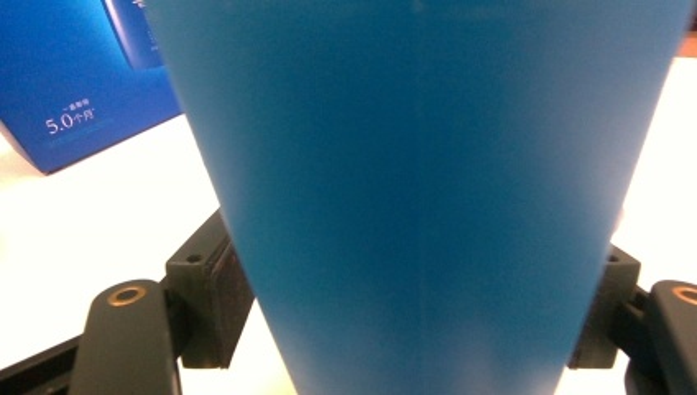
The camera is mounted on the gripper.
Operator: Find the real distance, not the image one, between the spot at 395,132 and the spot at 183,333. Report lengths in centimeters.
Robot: About 6.0cm.
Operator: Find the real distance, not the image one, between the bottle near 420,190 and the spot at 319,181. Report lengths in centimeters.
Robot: About 1.2cm.
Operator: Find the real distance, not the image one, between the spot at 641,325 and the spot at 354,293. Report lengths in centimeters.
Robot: About 5.5cm.
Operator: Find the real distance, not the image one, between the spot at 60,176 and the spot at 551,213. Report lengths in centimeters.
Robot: About 38.2cm.
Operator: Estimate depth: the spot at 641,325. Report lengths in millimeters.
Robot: It's roughly 65mm from the lens.
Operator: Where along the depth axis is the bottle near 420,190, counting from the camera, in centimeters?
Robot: The camera is 4.2cm from the bottle near 420,190.
